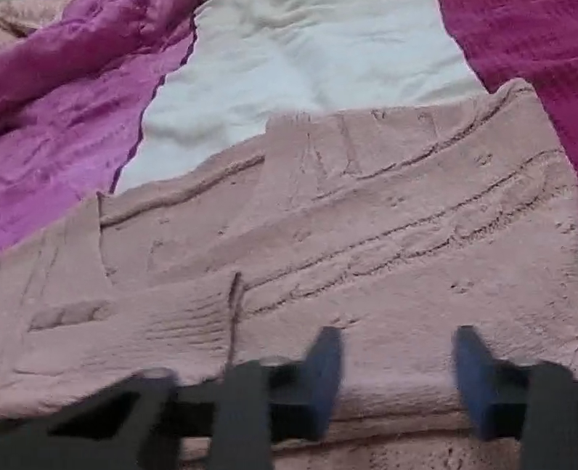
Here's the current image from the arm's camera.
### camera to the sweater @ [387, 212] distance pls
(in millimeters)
248 mm.

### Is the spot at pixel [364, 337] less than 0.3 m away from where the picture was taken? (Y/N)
Y.

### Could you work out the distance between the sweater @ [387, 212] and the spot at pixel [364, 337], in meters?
0.068 m.

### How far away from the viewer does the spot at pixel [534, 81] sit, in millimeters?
283 mm.

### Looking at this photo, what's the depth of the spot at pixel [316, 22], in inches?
19.7 in.

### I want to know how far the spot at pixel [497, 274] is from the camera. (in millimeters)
195 mm.

